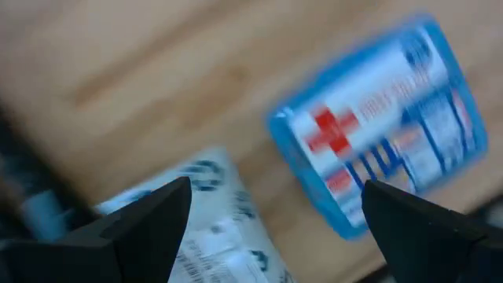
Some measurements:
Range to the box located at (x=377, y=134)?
20.9 centimetres
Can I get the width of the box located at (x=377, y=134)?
16.1 centimetres
